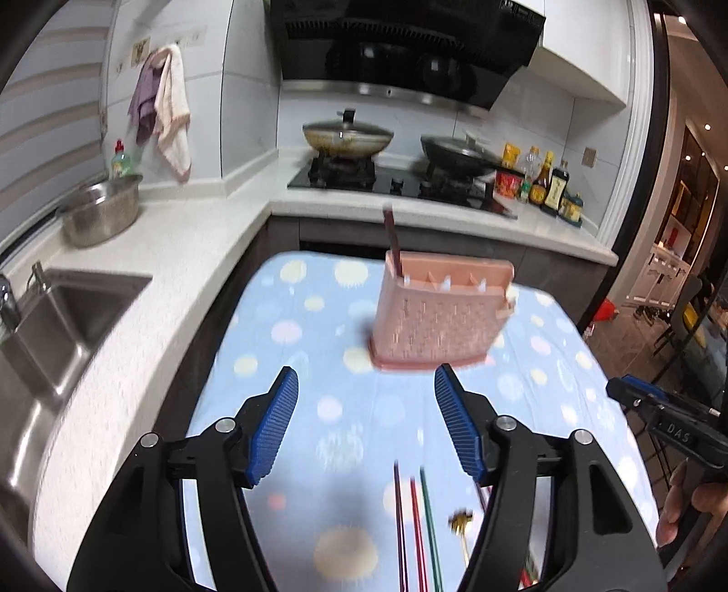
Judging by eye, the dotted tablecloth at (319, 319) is 42.6 centimetres from the camera.
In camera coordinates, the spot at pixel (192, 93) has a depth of 47.2 centimetres.
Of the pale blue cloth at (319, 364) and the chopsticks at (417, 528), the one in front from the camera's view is the chopsticks.
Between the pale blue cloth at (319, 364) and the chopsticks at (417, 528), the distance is 23.8 centimetres.
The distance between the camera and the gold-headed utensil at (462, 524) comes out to 20.0 centimetres.
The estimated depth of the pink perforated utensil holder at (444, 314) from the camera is 31.1 centimetres.
